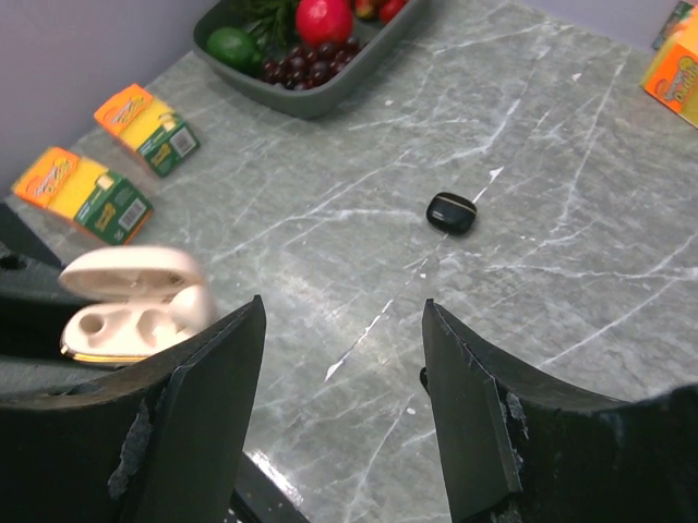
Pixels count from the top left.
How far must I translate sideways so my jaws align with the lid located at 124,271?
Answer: 7.8 centimetres to the left
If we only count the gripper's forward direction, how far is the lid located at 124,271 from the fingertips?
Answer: 1.3 centimetres
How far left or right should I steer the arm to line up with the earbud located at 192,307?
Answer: 5.1 centimetres to the left
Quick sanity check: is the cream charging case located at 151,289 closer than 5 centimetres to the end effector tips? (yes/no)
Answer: no
